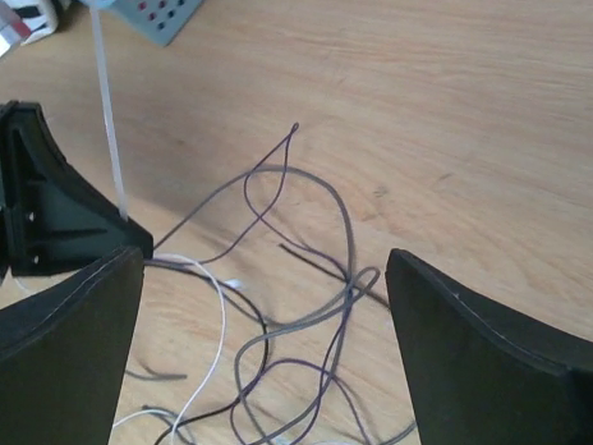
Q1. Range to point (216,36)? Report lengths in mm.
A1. 465

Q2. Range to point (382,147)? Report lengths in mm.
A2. 372

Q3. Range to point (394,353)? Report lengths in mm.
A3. 329

